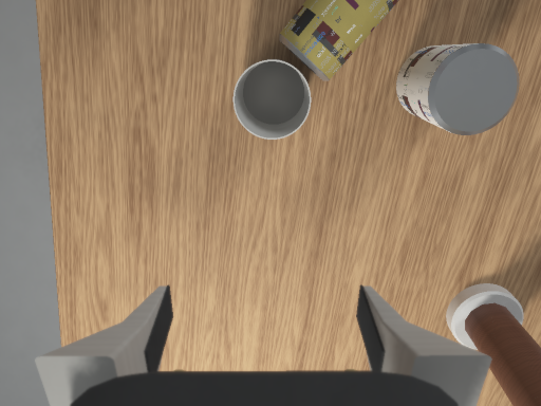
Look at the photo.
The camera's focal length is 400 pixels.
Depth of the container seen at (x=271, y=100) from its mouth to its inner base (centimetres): 7.4cm
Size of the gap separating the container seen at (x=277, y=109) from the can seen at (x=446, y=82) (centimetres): 9.6cm
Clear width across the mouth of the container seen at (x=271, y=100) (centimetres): 6.9cm
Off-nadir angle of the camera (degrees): 20°
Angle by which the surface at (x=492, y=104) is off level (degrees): 0°
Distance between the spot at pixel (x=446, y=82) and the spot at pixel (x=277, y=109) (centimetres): 17.9cm
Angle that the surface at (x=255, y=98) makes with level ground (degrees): 0°
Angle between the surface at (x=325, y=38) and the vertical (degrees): 86°
